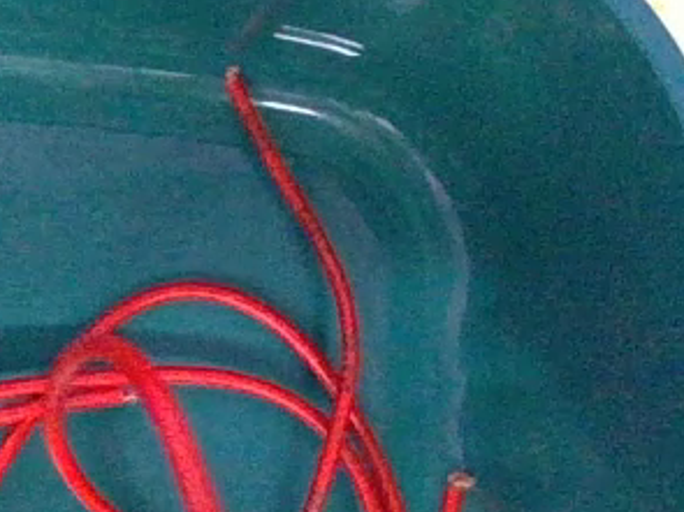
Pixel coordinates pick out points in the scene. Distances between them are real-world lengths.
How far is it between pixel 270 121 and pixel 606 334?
0.07 m

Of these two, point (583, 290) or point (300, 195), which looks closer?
point (583, 290)

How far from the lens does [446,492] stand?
0.18 metres

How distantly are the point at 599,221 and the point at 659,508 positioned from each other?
0.147ft

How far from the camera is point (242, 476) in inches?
6.61

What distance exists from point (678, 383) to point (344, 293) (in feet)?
0.21

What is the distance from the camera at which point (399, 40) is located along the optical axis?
0.15m

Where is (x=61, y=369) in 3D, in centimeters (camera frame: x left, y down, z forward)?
(4.9, 2.0, 15.5)

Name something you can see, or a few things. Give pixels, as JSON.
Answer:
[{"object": "separate red cable", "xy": [191, 309]}]

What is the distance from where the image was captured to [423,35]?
15.2cm

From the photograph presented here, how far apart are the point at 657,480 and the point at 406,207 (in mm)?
71

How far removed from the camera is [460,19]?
14.6 cm

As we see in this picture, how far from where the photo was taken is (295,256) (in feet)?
0.58

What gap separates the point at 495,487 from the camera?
0.557 feet

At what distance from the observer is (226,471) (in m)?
0.17

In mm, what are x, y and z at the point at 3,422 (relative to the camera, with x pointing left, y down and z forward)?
(58, 29, 151)
